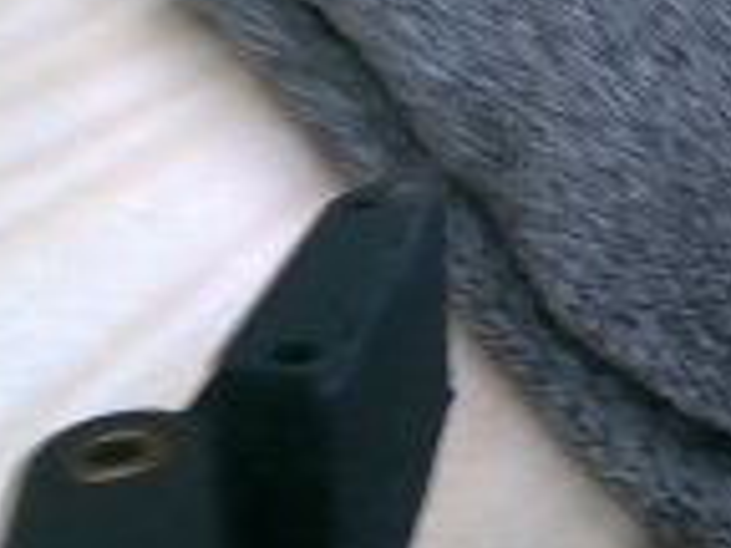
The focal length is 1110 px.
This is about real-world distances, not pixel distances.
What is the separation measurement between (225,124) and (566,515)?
0.273 feet

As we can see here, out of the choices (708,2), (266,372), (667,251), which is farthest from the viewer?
(708,2)

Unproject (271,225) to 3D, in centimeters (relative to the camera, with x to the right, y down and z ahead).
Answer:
(-1.3, -0.8, 17.8)

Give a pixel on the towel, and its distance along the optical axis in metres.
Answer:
(667,78), 0.174 metres

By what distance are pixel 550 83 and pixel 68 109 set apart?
0.076m

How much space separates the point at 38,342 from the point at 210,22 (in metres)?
0.061

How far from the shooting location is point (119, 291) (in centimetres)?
17.3

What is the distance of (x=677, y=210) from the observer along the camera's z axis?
0.534 feet

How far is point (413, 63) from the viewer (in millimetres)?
175

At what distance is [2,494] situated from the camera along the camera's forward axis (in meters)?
0.159

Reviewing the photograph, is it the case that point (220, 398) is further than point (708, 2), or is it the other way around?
point (708, 2)

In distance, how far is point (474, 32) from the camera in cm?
17.7

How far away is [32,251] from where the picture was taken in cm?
17.6

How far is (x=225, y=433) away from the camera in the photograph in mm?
77

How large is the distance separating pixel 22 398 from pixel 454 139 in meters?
0.070

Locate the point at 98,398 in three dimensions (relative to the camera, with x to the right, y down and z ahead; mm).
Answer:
(-35, 17, 165)

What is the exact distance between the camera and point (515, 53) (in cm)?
17.6

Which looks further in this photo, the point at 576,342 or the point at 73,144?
the point at 73,144
